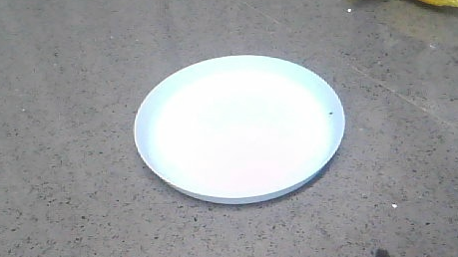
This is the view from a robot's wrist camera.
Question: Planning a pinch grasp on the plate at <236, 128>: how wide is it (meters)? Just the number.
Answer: 0.181

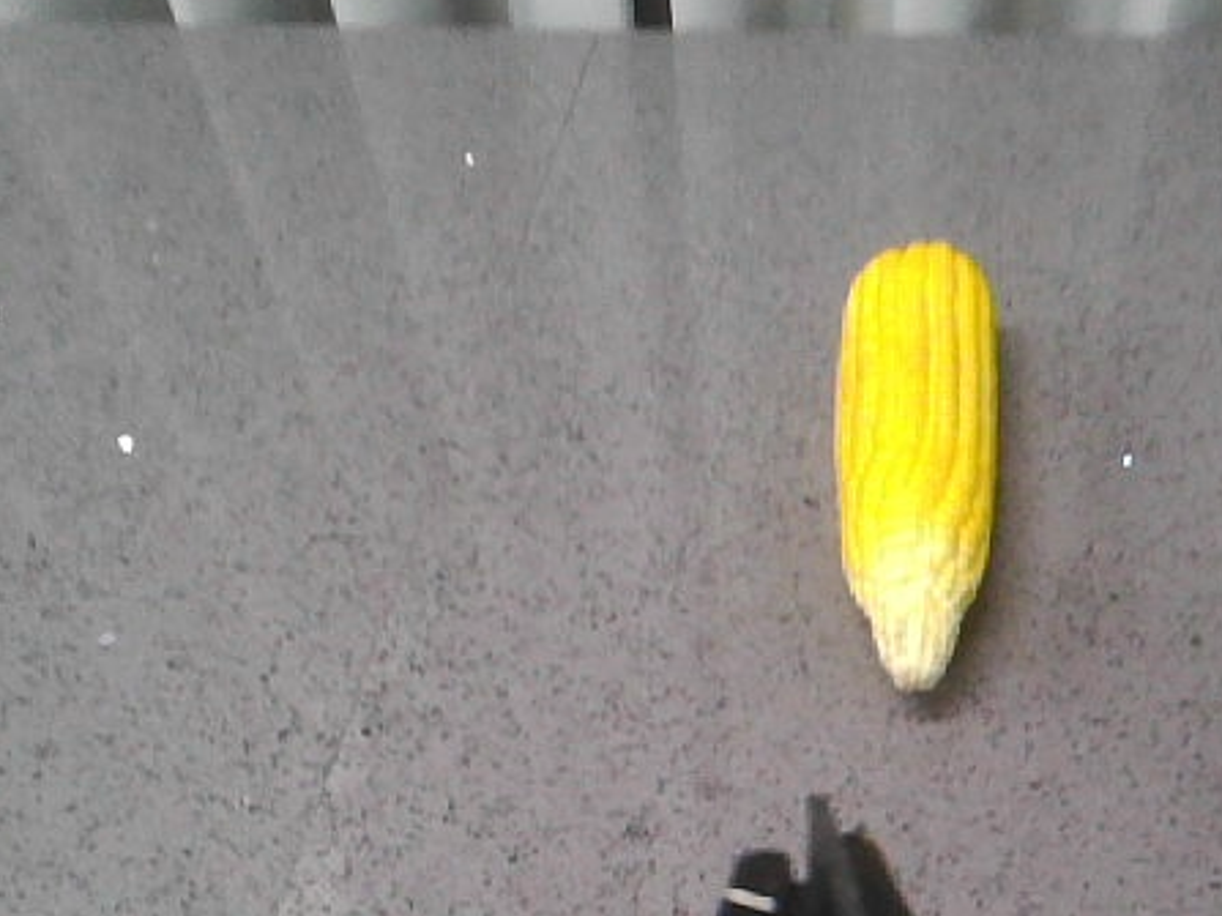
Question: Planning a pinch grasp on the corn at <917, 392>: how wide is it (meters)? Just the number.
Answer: 0.046

